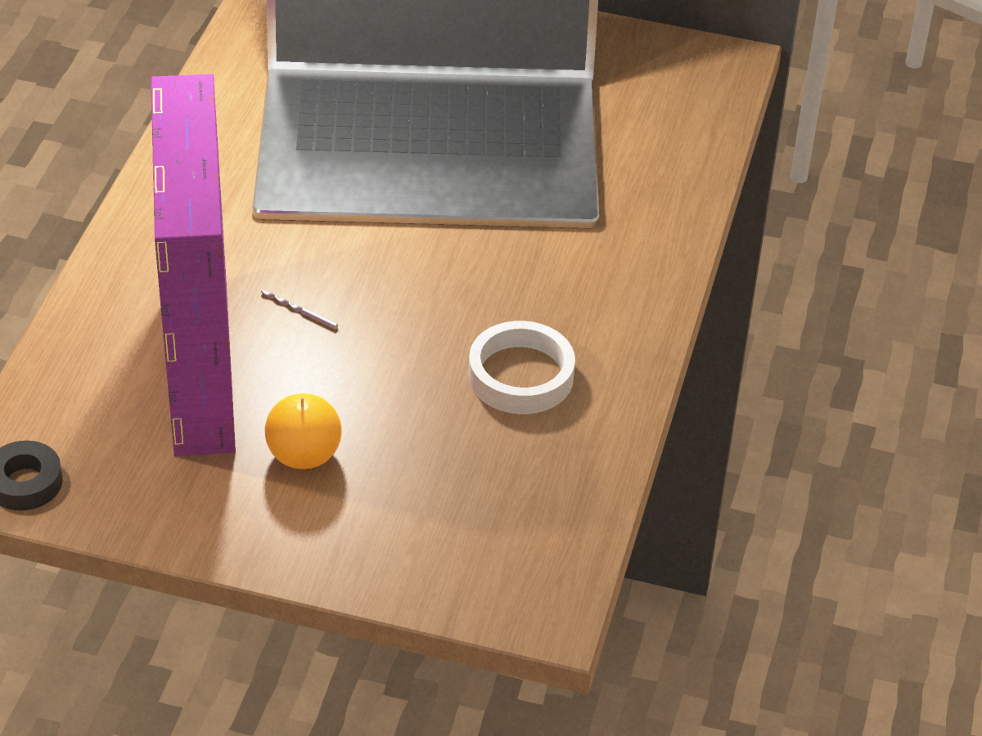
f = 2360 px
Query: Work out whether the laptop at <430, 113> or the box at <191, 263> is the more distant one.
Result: The laptop
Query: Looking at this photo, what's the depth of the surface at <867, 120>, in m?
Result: 3.89 meters
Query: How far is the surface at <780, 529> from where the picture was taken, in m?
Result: 3.26 meters
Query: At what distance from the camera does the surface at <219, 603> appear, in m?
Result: 1.99 meters
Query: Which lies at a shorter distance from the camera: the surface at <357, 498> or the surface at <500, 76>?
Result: The surface at <357, 498>
